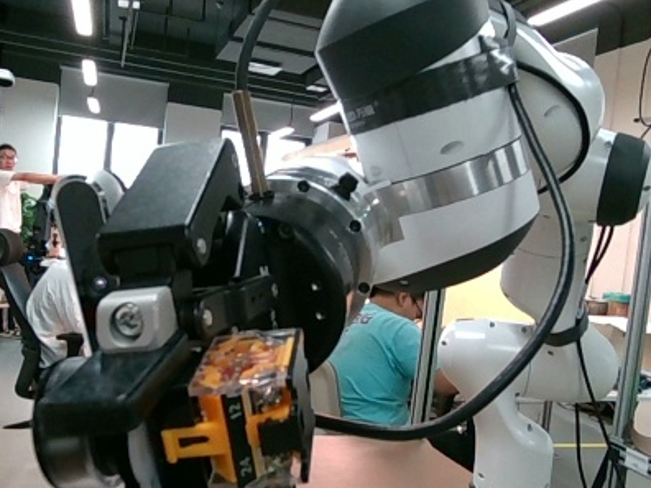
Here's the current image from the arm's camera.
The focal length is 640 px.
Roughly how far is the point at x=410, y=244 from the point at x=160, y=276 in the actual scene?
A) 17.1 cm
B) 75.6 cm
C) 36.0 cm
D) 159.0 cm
A) 17.1 cm
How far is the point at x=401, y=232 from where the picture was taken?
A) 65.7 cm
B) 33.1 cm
B) 33.1 cm
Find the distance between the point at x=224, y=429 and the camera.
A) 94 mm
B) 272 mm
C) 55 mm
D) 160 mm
D) 160 mm
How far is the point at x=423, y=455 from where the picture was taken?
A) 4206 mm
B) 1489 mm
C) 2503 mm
B) 1489 mm
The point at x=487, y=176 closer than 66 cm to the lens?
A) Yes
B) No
A) Yes
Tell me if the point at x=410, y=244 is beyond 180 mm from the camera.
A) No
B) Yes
B) Yes
